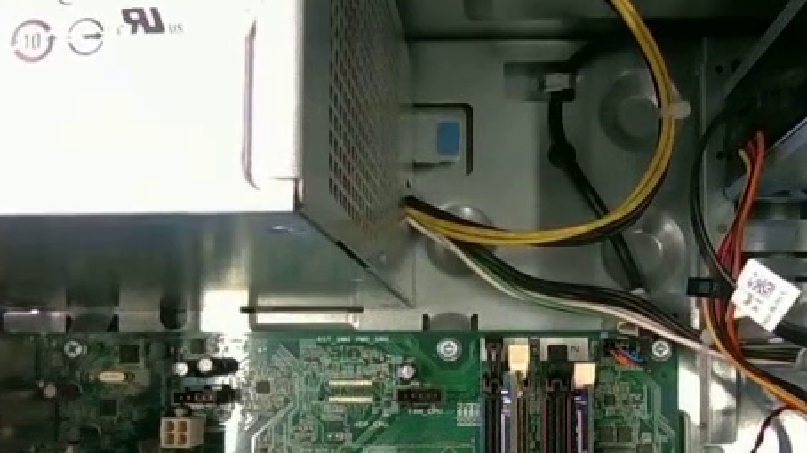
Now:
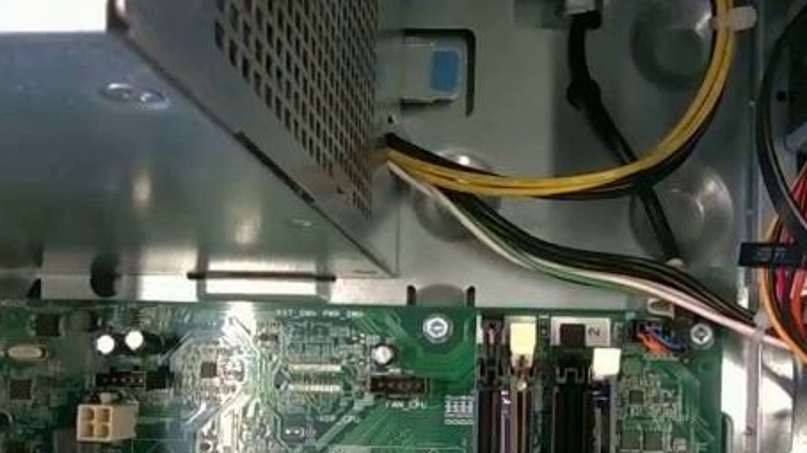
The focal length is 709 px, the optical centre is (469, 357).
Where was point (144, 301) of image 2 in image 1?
[208, 332]
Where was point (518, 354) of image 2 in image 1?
[515, 369]
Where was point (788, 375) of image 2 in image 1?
[732, 379]
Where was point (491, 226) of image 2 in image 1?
[490, 267]
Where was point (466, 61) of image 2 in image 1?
[465, 129]
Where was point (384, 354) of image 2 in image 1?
[408, 371]
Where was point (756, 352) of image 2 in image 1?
[706, 362]
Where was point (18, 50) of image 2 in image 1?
[236, 218]
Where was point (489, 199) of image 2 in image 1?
[489, 246]
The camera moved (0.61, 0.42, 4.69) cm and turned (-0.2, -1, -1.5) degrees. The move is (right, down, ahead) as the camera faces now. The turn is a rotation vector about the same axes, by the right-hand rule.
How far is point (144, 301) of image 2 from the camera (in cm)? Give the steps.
Same point in image 1: (208, 332)
Lens distortion: small
With the camera's turn undone = (208, 332) rotated by (0.2, 1, 1.5) degrees = (223, 323)
Parallax in x = 223 - 144 = 79 px
Pixels from centre = 223 - 469 = -246 px
Depth = (focal length * move right - pixels from centre * move ahead) / parallax = (709 * 0.61 - (-246) * 4.69) / 79 = (432.49 - (-1153.74)) / 79 = 1586.23 / 79 = 20.1 cm
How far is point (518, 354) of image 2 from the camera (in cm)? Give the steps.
Same point in image 1: (515, 369)
Lens distortion: small
With the camera's turn undone = (515, 369) rotated by (0.2, 1, 1.5) degrees = (527, 368)
Parallax in y = 368 - 354 = 14 px
Pixels from centre = 368 - 357 = 11 px
Depth = (focal length * move down - pixels from centre * move ahead) / parallax = (709 * 0.42 - 11 * 4.69) / 14 = (297.78 - 51.59) / 14 = 246.19 / 14 = 17.6 cm
